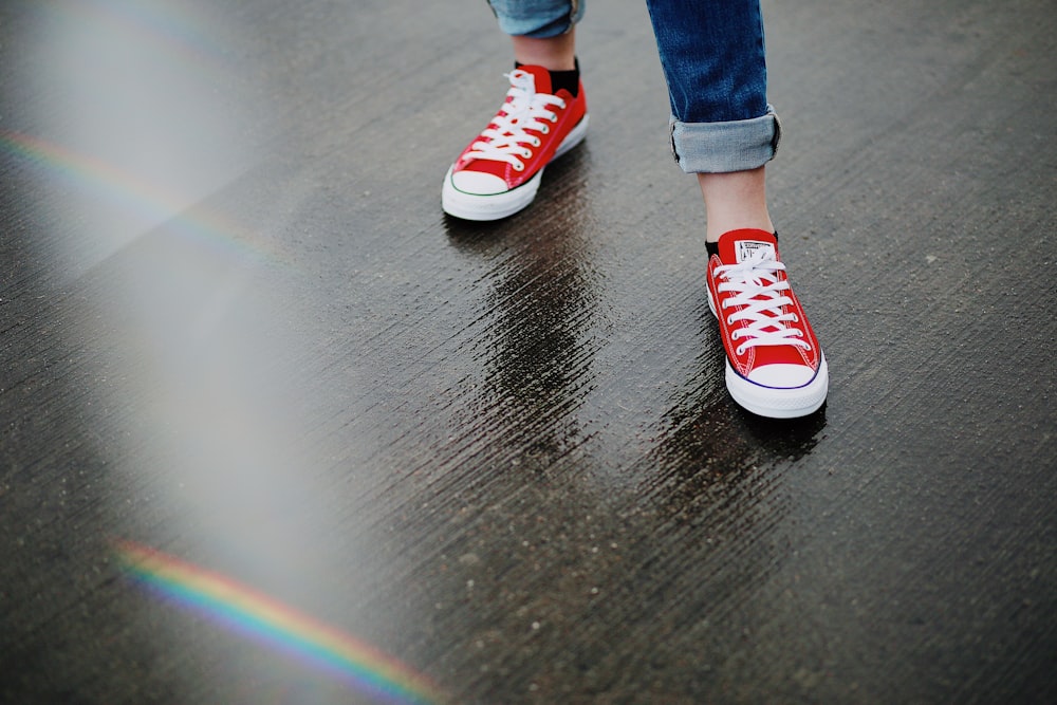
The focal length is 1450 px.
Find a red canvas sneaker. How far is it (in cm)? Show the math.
Location: (763, 329)
Endpoints: (731, 232), (793, 415)
Size in the image = √((793 − 731)² + (415 − 232)²) = 193 px
Real size ≈ 19.1 cm
Depth = focal length × real size ÷ size in the image = 1450 × 19.1 ÷ 193 = 143.5 cm
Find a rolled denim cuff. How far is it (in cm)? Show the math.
Location: (725, 144)
Endpoints: (671, 150), (780, 137)
Size in the image = √((780 − 671)² + (150 − 137)²) = 110 px
Real size ≈ 10.9 cm
Depth = focal length × real size ÷ size in the image = 1450 × 10.9 ÷ 110 = 143.7 cm
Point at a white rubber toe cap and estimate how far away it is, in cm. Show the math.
Location: (782, 375)
Endpoints: (748, 376), (814, 375)
Size in the image = √((814 − 748)² + (376 − 375)²) = 66 px
Real size ≈ 6.3 cm
Depth = focal length × real size ÷ size in the image = 1450 × 6.3 ÷ 66 = 138.4 cm
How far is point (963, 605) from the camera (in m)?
1.22
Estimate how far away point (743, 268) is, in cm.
145.4
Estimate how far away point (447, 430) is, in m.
1.39
